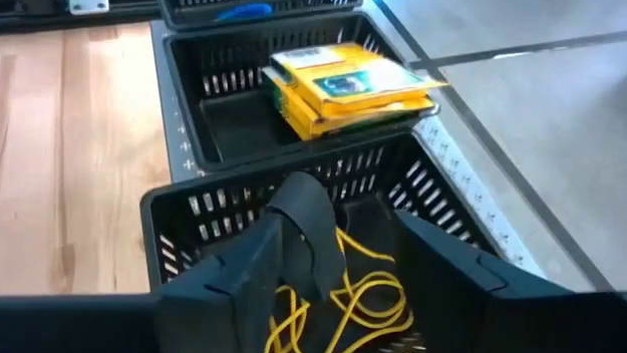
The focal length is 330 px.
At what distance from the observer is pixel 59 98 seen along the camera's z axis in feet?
1.322

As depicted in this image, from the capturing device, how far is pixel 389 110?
0.187m

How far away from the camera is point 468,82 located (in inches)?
71.88

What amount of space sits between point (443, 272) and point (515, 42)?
2.549 m

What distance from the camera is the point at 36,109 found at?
1.281ft

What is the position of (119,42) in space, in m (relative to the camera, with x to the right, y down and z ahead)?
(-0.281, -0.195, 0.468)

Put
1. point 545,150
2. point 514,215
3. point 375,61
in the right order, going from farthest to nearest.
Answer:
point 545,150, point 514,215, point 375,61

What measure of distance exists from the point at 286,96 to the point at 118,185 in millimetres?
247

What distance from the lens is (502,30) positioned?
2151 millimetres

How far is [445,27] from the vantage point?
2079mm

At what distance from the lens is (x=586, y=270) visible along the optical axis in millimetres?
1284

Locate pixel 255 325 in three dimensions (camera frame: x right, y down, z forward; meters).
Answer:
(-0.013, 0.034, 0.074)

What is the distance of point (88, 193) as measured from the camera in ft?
1.130

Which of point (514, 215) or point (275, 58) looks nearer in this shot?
point (275, 58)

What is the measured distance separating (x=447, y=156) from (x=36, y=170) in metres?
0.416

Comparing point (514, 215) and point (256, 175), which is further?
point (514, 215)

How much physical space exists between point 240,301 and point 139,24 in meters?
0.562

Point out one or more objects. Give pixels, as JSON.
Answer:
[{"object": "small black mesh basket", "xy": [210, 212]}]
